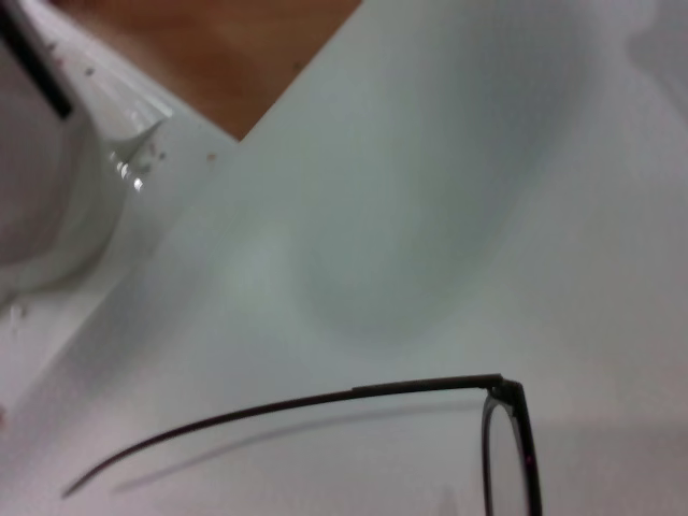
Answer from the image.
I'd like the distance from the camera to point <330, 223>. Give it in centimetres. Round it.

28 centimetres

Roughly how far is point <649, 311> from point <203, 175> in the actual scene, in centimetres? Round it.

21 centimetres

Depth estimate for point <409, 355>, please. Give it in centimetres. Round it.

27 centimetres

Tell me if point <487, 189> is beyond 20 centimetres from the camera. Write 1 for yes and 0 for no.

1

